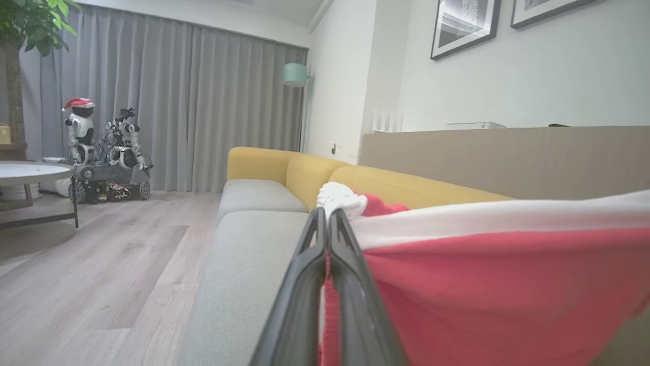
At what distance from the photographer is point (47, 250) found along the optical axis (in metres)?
1.365

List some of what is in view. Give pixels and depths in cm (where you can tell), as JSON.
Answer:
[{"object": "garment", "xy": [497, 289]}, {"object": "grey curtain", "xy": [193, 106], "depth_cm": 308.7}]

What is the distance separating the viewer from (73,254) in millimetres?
1371

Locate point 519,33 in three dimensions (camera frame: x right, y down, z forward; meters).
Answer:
(0.828, -0.680, 1.011)

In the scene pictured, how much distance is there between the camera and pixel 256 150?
2694 millimetres

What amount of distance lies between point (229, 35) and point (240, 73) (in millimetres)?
468

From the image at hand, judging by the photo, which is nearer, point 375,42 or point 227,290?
point 227,290

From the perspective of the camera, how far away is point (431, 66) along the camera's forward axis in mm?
1518

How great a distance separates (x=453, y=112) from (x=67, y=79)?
388.5cm

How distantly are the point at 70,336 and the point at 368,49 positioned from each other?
7.044ft

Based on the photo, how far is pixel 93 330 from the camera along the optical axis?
87.4cm

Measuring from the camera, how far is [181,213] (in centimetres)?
234.9

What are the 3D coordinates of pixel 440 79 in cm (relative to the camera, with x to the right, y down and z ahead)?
(67.8, -67.2, 144.0)

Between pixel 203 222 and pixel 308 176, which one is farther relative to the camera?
pixel 203 222

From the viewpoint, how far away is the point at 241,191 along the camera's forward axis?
1.899m

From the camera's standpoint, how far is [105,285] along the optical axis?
1.145 meters

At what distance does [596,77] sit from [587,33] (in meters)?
0.165

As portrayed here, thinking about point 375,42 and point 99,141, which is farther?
point 99,141
